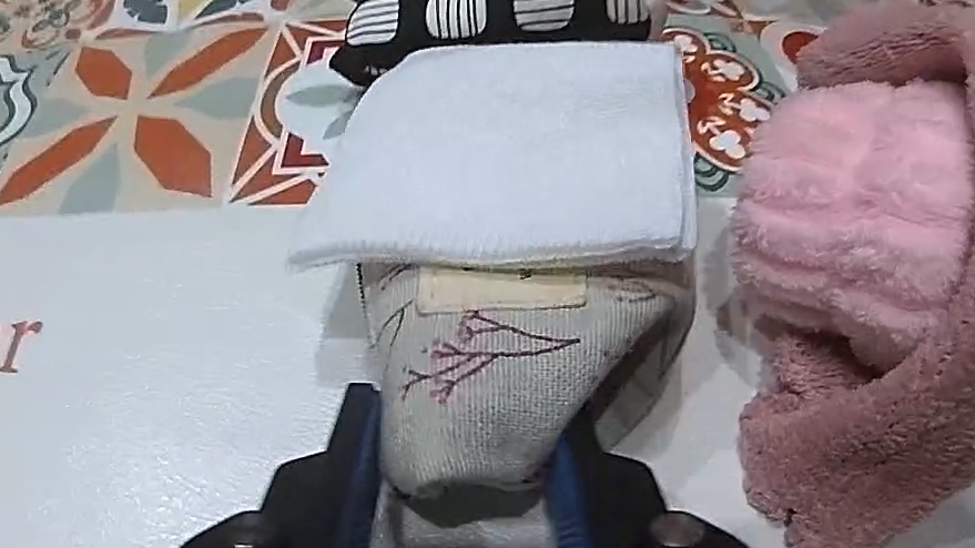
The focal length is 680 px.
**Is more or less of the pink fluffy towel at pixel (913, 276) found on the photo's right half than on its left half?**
More.

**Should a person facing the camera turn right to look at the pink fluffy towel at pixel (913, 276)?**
No.

